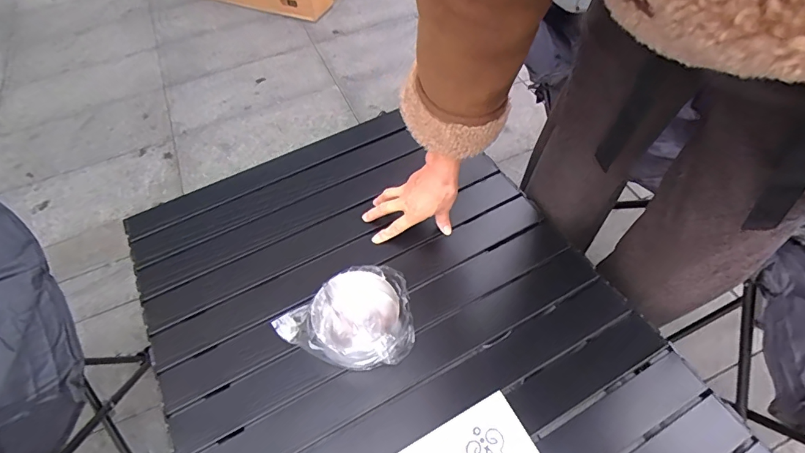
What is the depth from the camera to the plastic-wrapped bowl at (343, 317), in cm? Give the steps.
Edge pixels: (270, 322), (412, 322)
True size parallel to the image plane ≈ 18.7 cm
Size in the image = 412 − 270 = 142 px
Focal length ≈ 440 px
Distance from the camera = focal length × true size / size in the image = 440 × 18.7 / 142 = 57.9 cm
